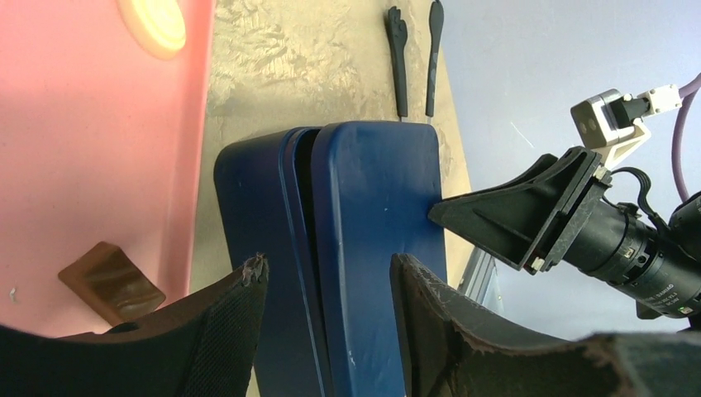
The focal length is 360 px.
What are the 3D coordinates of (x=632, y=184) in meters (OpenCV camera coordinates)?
(0.439, -0.028, 0.557)

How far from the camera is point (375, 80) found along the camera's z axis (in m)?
0.373

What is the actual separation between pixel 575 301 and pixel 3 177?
0.815 m

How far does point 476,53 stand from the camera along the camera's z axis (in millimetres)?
588

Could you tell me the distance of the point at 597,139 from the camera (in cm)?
28.5

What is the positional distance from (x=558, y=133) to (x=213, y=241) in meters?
0.577

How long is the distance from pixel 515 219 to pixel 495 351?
247 millimetres

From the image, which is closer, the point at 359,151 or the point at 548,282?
the point at 359,151

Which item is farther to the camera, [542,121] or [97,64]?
[542,121]

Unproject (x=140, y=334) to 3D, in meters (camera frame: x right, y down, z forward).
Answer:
(-0.041, 0.025, 0.067)

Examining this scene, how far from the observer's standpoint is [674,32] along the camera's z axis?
1.521ft

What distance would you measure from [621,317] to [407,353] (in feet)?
2.400

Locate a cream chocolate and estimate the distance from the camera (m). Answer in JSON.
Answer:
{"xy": [152, 20], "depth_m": 0.163}

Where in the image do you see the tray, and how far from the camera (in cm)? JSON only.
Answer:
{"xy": [82, 149], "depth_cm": 14.5}

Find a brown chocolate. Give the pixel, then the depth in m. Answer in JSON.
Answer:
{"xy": [112, 280], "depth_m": 0.140}

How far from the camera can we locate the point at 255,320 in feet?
0.388

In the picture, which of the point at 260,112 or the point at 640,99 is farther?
the point at 640,99

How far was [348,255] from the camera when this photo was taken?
0.580 feet

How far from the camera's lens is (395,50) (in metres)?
0.403

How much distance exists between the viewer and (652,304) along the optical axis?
0.896 ft
